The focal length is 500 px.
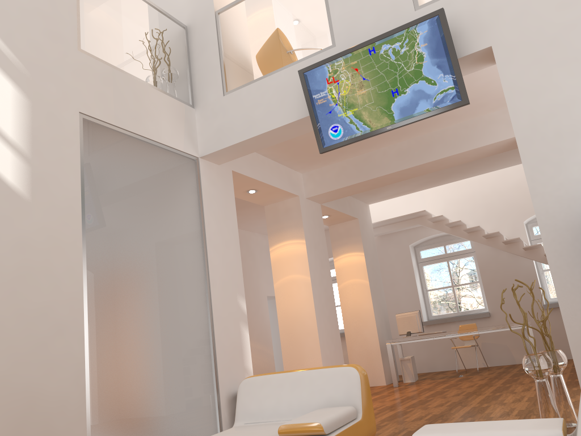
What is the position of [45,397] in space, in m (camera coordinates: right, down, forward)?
(-1.69, 1.24, 3.47)

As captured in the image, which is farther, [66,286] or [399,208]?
[399,208]

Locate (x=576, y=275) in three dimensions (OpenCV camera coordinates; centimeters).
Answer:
(203, 41, 358)

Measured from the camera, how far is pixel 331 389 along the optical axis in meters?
3.20

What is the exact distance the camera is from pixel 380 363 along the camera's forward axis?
8.77 meters

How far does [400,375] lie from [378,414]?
5172mm

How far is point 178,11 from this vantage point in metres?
6.18

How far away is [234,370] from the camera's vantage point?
5266 mm

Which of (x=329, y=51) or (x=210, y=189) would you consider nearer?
(x=329, y=51)

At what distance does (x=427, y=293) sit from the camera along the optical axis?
10.8 meters

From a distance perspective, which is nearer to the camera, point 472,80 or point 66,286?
point 66,286

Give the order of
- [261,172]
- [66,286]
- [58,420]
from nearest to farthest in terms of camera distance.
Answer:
[58,420], [66,286], [261,172]

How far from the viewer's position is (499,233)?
8.92 meters

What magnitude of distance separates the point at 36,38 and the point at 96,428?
3131mm

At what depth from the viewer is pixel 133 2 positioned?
5.32 metres

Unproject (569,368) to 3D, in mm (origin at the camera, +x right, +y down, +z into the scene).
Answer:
(4199, 2255, 7561)

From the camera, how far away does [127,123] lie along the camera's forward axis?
4.78 meters

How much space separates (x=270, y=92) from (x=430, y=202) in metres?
6.40

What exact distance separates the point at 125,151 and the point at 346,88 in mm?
2132

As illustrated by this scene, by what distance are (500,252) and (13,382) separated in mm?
8842

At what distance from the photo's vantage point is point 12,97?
12.5 feet

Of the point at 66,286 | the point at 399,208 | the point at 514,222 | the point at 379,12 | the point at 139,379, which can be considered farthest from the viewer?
the point at 399,208

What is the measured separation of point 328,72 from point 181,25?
91.0 inches
